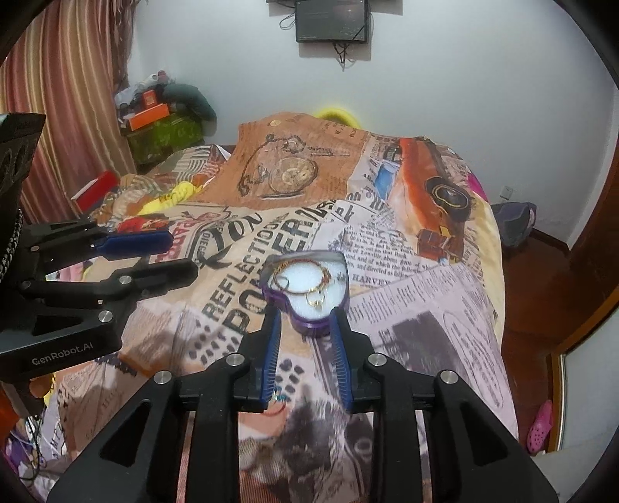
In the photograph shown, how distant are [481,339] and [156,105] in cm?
177.2

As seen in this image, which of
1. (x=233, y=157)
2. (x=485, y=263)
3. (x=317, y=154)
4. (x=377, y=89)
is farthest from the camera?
(x=377, y=89)

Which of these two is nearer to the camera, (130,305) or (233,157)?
(130,305)

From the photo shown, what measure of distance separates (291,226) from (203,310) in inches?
6.58

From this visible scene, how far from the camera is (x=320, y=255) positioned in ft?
0.93

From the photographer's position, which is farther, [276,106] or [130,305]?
[276,106]

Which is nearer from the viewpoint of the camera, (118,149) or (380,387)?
(380,387)

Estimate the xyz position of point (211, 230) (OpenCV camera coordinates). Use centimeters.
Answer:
(-14.6, -4.1, 36.7)

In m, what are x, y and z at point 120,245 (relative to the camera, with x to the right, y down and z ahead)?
(-0.118, -0.007, 0.123)

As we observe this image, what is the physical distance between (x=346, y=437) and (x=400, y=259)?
226mm

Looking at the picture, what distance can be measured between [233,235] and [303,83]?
1.25 metres

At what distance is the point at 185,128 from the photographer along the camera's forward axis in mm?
1370

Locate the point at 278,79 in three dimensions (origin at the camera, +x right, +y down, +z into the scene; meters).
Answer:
(-0.140, -1.080, 1.165)

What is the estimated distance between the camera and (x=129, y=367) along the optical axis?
18.0cm

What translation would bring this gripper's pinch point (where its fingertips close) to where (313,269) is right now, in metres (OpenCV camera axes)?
(0.012, -0.020, 0.146)

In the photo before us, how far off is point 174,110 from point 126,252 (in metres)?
1.62

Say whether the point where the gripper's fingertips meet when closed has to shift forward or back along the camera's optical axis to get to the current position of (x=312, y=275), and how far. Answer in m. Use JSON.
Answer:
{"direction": "forward", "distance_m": 0.138}

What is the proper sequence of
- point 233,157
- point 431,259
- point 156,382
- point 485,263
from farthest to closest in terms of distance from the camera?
point 233,157, point 485,263, point 431,259, point 156,382

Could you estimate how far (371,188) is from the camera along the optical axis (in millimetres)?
523

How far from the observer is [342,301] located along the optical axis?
9.04 inches

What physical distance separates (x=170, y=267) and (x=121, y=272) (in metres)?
0.03

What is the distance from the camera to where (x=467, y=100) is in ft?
2.79

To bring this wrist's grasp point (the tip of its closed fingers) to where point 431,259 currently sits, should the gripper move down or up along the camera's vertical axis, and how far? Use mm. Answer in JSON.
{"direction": "up", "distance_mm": 32}

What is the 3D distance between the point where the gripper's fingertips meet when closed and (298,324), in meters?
0.10

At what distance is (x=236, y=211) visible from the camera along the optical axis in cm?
52.6

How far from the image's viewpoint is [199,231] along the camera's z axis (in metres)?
0.36

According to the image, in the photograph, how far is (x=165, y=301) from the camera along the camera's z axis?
0.25m
